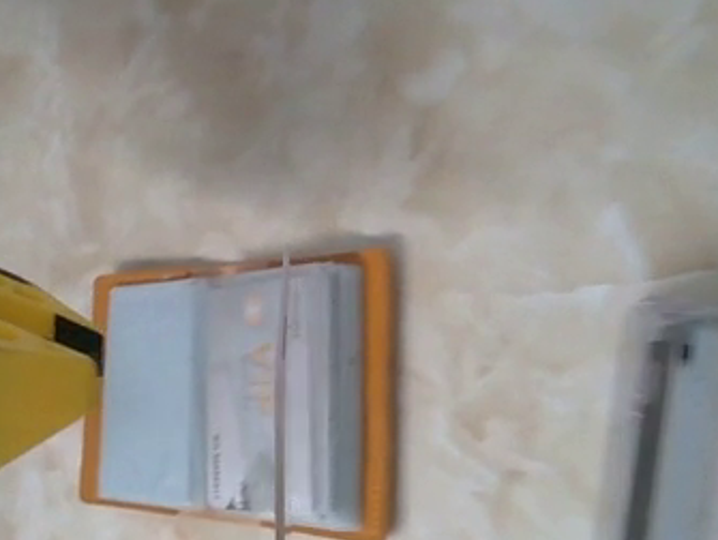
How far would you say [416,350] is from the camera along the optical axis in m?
0.30

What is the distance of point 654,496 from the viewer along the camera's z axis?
0.20 meters

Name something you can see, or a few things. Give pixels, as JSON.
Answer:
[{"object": "held card", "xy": [286, 421]}]

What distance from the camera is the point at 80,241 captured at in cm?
41.3

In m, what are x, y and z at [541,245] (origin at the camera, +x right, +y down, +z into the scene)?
(0.058, -0.008, 0.278)

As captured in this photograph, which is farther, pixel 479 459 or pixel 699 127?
pixel 479 459

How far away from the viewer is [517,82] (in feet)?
0.96

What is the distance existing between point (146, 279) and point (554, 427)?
19.1 cm

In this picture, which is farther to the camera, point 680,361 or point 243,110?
point 243,110

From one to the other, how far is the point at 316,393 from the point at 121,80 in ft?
0.67

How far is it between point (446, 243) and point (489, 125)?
0.04 meters

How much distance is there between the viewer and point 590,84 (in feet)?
0.91

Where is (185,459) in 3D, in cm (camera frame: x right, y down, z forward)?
(-7.0, 7.7, 33.5)

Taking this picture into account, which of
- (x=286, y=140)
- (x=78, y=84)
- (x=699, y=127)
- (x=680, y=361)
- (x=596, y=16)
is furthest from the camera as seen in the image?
(x=78, y=84)

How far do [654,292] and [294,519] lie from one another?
0.470 feet

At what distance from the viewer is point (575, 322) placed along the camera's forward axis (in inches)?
10.60

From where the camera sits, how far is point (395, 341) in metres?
0.30

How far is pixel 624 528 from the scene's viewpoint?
8.32 inches
